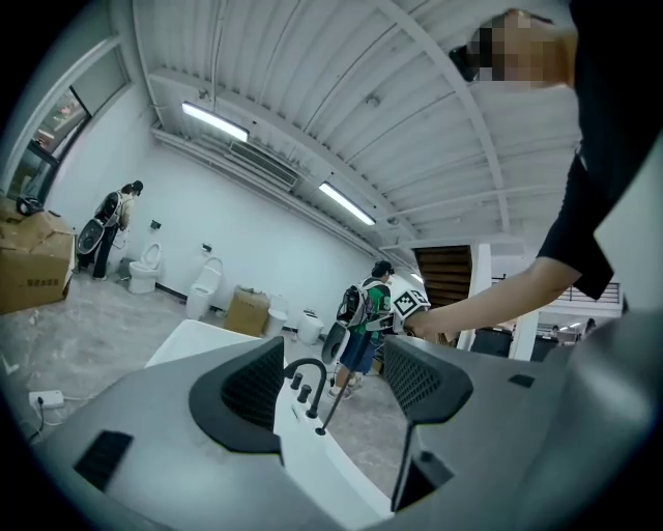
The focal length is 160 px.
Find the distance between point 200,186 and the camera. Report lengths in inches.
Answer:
90.0
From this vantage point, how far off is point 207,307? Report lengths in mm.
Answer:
2091
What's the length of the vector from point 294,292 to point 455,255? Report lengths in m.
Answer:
3.607
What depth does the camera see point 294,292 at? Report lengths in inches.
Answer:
132.4
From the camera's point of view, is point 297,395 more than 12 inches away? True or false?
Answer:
true
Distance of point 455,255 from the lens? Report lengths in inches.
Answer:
113.7
